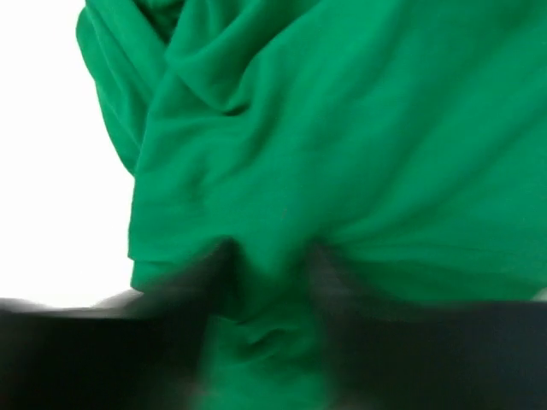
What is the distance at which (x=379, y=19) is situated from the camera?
13.4 cm

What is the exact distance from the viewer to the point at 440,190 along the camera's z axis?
13.6 centimetres

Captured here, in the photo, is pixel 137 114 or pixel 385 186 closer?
pixel 385 186

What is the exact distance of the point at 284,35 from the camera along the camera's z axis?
14.9 cm

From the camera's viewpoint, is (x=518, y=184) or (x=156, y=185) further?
(x=156, y=185)

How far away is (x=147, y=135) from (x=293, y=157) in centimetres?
7.3

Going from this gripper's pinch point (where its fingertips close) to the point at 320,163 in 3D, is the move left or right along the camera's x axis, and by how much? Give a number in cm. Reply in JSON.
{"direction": "right", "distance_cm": 2.3}

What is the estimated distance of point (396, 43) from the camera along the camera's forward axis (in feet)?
0.441

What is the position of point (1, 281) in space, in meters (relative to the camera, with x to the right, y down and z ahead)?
(-0.186, 0.053, 0.221)

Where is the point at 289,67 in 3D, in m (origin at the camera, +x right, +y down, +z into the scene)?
(0.004, -0.060, 0.149)

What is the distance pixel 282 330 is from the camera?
0.140 meters

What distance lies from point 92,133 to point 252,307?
15.7 centimetres

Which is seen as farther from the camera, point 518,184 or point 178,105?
point 178,105

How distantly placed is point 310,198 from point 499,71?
0.092m

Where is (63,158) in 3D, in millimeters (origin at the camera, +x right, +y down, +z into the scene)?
(-141, -29, 216)

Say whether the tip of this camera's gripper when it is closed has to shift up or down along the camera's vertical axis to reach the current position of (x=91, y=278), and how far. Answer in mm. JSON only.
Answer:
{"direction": "down", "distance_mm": 28}

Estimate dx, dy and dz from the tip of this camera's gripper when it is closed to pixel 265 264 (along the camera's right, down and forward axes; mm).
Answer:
(-1, 7, -6)

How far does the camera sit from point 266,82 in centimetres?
15.0

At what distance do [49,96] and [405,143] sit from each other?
0.739ft

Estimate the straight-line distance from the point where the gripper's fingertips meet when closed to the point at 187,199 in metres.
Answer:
0.043

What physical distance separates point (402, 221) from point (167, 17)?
0.150 meters

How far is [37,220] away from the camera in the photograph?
8.57 inches

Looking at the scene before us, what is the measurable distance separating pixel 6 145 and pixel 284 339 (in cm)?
22.7

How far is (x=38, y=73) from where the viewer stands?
8.76 inches

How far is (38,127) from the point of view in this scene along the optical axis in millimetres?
221
